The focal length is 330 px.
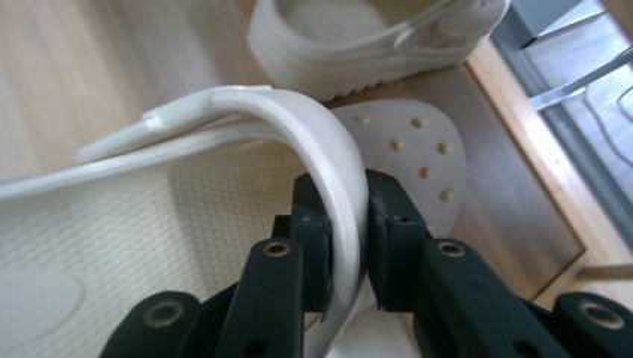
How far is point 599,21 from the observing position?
1637mm

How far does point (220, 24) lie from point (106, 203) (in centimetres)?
18.1

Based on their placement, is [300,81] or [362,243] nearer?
[362,243]

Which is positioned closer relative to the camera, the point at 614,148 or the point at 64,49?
the point at 64,49

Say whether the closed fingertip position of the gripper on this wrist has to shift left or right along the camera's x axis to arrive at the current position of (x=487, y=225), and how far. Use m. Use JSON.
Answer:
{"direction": "right", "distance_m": 0.139}

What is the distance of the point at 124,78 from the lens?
22.1cm

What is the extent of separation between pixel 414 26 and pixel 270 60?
0.334 feet

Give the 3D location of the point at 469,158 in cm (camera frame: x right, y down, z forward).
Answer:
(14.0, -1.8, 29.6)

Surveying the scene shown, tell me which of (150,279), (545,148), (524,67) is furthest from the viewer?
(524,67)

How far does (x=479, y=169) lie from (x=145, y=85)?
0.28 metres

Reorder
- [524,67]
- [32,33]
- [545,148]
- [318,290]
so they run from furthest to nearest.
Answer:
[524,67], [545,148], [32,33], [318,290]

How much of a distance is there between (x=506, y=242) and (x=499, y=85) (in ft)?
0.55

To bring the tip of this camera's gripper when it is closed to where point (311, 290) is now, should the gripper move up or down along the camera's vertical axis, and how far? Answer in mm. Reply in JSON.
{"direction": "down", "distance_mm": 20}

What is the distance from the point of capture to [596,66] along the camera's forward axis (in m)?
1.50

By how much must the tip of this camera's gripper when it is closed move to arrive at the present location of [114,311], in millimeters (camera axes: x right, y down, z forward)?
(-91, 47, 18)

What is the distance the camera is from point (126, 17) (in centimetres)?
23.5

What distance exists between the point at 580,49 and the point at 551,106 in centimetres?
47.0

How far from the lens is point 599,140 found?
1.33 m

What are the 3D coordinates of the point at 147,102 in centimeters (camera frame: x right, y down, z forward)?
(-11.5, -5.2, 22.0)

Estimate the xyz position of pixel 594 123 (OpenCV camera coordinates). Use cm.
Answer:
(117.8, -23.5, 135.9)

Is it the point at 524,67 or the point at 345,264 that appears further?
the point at 524,67

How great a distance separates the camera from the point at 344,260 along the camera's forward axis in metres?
0.08

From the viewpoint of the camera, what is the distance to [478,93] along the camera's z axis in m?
0.33

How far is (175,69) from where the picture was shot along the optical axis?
235 mm

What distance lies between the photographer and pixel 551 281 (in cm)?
28.2

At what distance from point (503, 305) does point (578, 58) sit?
1.93m

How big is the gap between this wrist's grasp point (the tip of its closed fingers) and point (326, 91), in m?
0.14
